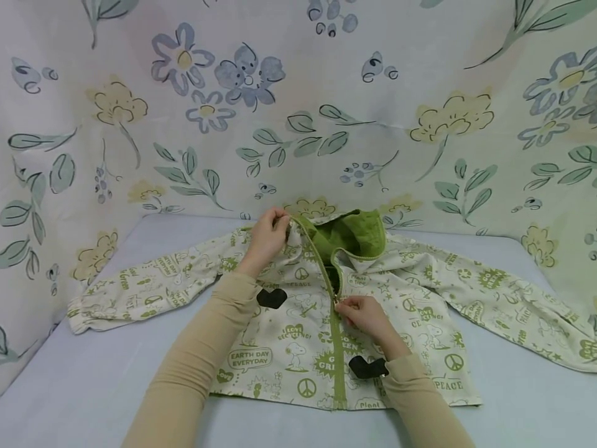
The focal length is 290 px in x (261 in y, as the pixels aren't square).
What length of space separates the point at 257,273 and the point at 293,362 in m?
0.192

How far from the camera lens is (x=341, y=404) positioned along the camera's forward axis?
453mm

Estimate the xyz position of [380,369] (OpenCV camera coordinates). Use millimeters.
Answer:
(125, 245, 438)

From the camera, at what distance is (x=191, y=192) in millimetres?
728

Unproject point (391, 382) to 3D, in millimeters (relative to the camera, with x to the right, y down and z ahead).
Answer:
(135, 257, 421)

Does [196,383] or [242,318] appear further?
[242,318]

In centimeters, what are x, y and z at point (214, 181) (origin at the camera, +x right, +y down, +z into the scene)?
(-19.9, -11.1, 69.4)

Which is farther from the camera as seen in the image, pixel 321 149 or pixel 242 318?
pixel 321 149

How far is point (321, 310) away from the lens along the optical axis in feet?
1.851

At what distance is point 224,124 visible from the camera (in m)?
0.565

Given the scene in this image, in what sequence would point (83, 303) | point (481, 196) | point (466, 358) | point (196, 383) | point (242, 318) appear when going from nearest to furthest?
point (196, 383) < point (242, 318) < point (466, 358) < point (83, 303) < point (481, 196)

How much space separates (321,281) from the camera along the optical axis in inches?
22.33

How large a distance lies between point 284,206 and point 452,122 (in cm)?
41.6

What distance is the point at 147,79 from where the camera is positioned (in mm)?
506

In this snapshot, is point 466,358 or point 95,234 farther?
point 95,234

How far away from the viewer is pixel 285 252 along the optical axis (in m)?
0.565

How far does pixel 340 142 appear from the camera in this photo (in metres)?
0.591

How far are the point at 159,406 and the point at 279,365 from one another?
22.1 cm

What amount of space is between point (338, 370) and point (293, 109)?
0.514m

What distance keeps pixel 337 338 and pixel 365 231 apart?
23.7 centimetres

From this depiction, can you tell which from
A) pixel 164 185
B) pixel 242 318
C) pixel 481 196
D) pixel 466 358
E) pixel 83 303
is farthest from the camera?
pixel 164 185

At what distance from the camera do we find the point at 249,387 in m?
0.469

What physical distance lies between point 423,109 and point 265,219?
34.8 cm
